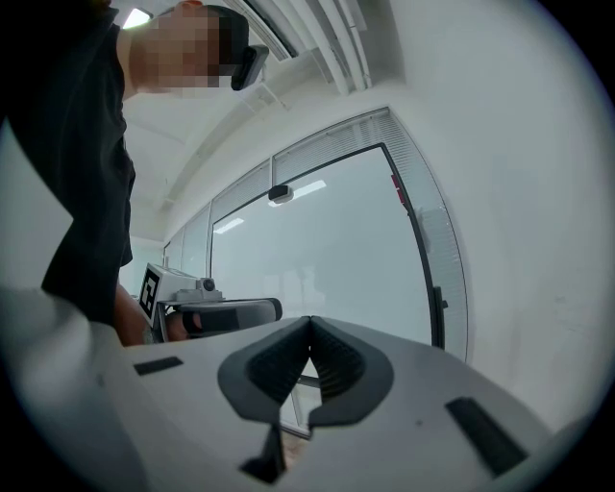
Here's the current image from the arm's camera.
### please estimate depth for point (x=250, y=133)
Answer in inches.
Approx. 64.1in

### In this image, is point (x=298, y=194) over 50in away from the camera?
No

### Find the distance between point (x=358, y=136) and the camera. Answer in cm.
Approx. 92.8cm

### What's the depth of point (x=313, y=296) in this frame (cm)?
Approx. 53.9cm

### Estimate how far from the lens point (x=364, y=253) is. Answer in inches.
Approx. 18.9in

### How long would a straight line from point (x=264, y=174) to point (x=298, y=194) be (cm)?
Approx. 89.3cm

